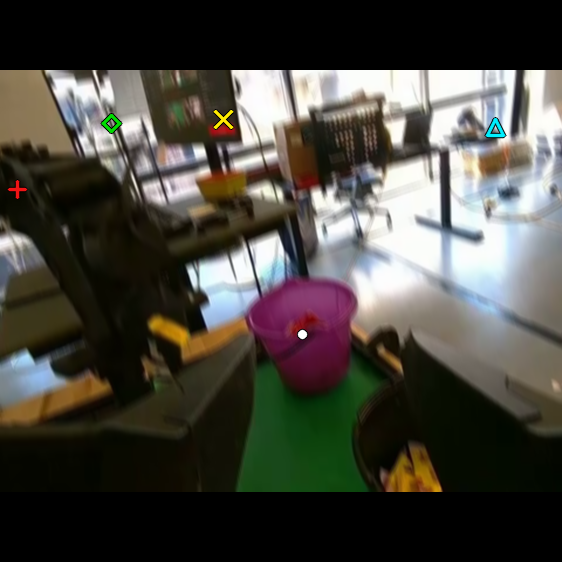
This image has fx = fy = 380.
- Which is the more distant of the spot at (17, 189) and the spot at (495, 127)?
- The spot at (495, 127).
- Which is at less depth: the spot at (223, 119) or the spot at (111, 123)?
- The spot at (223, 119).
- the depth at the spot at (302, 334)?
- Roughly 0.49 m.
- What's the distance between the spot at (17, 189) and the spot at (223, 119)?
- Roughly 0.56 m.
